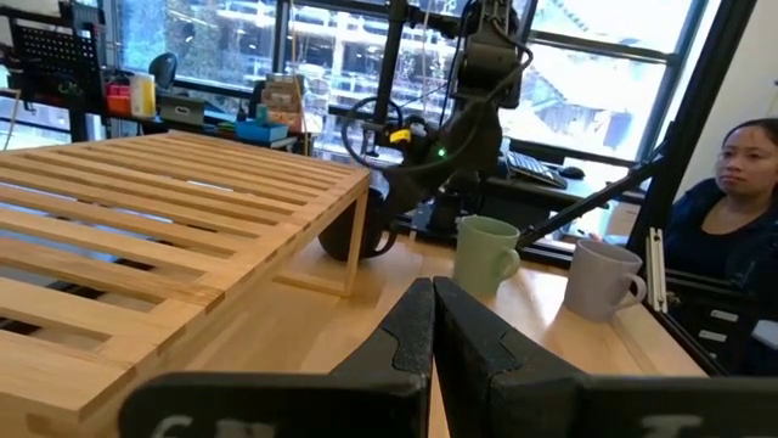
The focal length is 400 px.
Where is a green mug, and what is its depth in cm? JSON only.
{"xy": [488, 260], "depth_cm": 57.7}
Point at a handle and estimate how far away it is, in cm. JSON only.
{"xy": [633, 278], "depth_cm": 54.6}
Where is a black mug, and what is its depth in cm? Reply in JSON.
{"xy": [336, 235], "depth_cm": 59.7}
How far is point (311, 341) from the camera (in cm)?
42.6
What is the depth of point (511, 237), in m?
0.566
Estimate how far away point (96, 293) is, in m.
0.169
